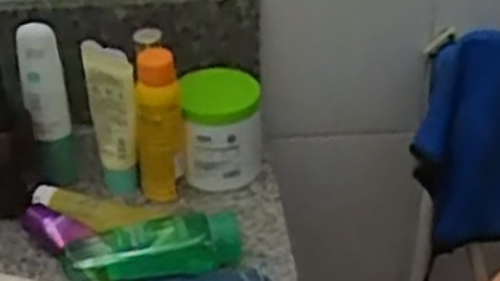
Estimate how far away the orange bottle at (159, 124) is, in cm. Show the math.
Opposite edges: (157, 46), (162, 203)
True size ≈ 15.8 cm
Apparent size = sqrt((162 - 157)^2 + (203 - 46)^2) = 157 px
Focal length ≈ 950 px
Depth = focal length * true size / apparent size = 950 * 15.8 / 157 = 95.6 cm
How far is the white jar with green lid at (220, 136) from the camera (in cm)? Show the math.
Opposite edges: (217, 66), (226, 191)
True size ≈ 13.0 cm
Apparent size = sqrt((226 - 217)^2 + (191 - 66)^2) = 125 px
Depth = focal length * true size / apparent size = 950 * 13.0 / 125 = 98.8 cm
